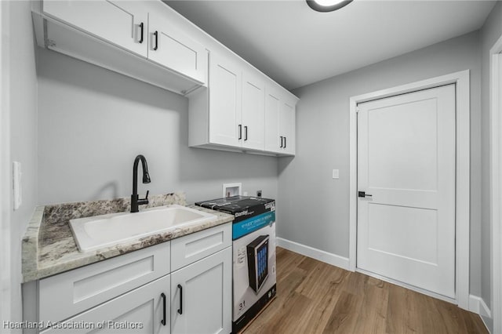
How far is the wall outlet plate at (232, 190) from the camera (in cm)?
218.8
